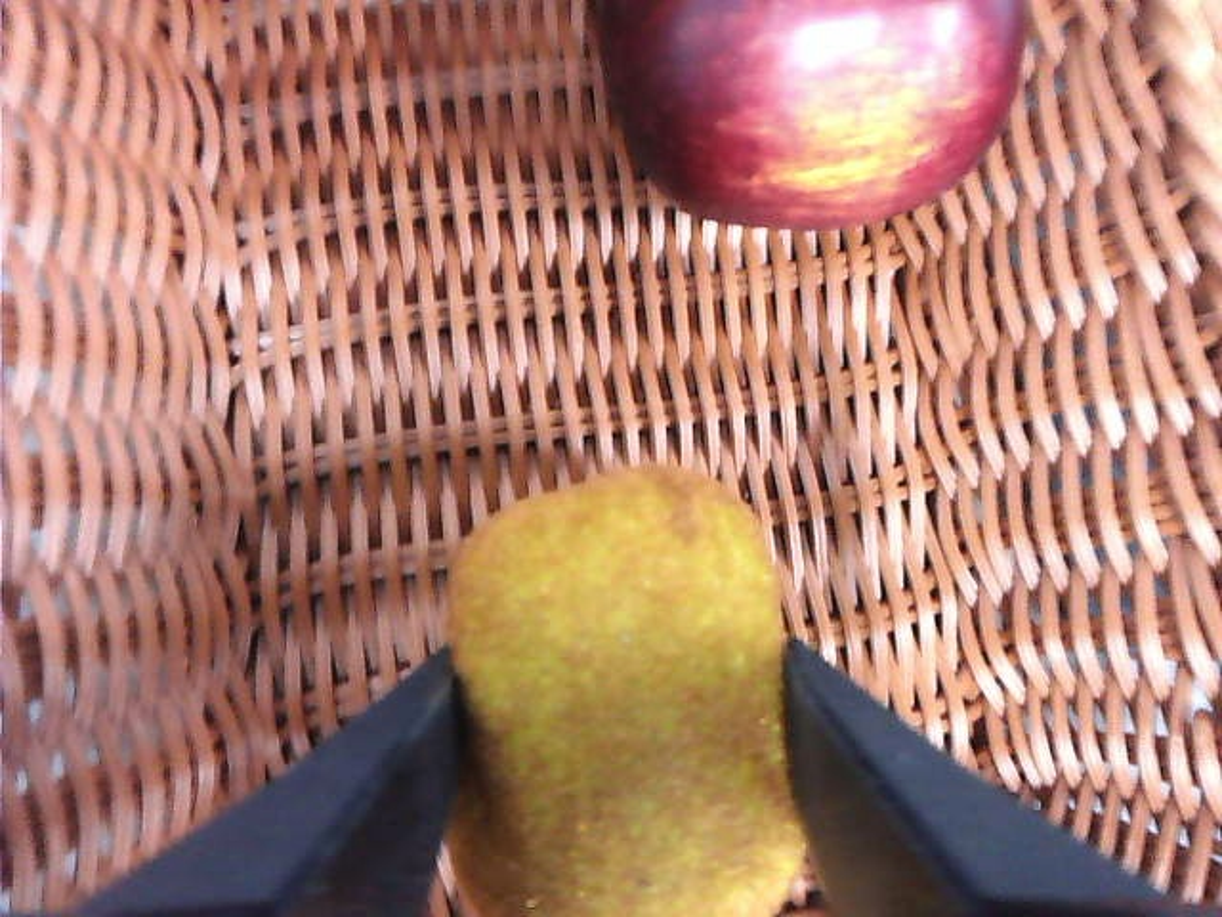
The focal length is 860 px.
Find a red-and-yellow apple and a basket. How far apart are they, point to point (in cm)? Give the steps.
Red-and-yellow apple: pixel (812, 96), depth ≈ 12.3 cm
Basket: pixel (285, 384), depth ≈ 15.7 cm
Difference across the image ≈ 9.5 cm
Depth difference = 15.7 - 12.3 = 3.4 cm
Total distance = √(difference across the image² + depth difference²) = √(9.5² + 3.4²) = 10.1 cm
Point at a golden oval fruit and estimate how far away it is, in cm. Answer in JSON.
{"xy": [617, 767], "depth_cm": 10.9}
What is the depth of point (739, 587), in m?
0.116
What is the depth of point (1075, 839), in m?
0.074
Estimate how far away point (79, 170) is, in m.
0.130
